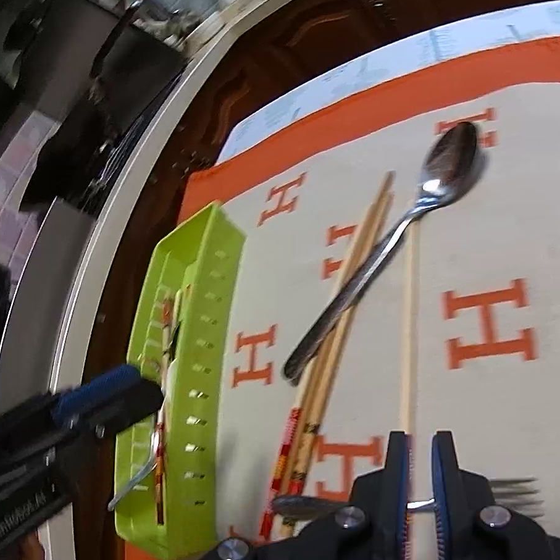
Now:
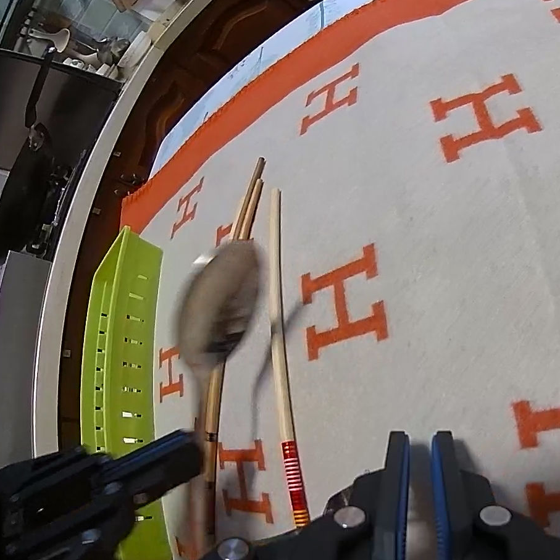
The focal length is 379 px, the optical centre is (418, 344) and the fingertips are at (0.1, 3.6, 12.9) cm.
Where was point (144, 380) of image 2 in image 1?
[214, 361]
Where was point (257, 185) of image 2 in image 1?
[386, 196]
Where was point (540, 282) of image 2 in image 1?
out of view
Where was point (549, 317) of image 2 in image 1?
out of view
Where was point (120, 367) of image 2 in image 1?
[193, 344]
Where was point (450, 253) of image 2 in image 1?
out of view
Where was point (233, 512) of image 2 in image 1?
[327, 504]
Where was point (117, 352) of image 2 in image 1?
[193, 328]
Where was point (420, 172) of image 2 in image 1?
out of view
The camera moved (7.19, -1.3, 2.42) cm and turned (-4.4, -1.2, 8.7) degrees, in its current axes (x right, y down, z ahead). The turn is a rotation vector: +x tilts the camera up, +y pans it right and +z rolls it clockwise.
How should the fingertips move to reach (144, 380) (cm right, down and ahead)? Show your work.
Match in image 1: (214, 361)
Lens distortion: too large to triangulate
Depth ≈ 25.2 cm
Right of the camera ≈ -22.7 cm
Down from the camera ≈ 2.9 cm
Offset = (right, down, depth) - fingertips = (-22.7, 2.9, 25.2) - (0.1, 3.6, 12.9) = (-22.8, -0.7, 12.3) cm
If I closed now, would that point be between the fingertips? no
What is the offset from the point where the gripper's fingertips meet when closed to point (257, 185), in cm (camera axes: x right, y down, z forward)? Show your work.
Match in image 1: (386, 196)
Lens distortion: too large to triangulate
Depth ≈ 22.0 cm
Right of the camera ≈ -10.8 cm
Down from the camera ≈ -10.6 cm
Offset = (right, down, depth) - fingertips = (-10.8, -10.6, 22.0) - (0.1, 3.6, 12.9) = (-10.9, -14.2, 9.1) cm
If I closed now, would that point be between the fingertips? no
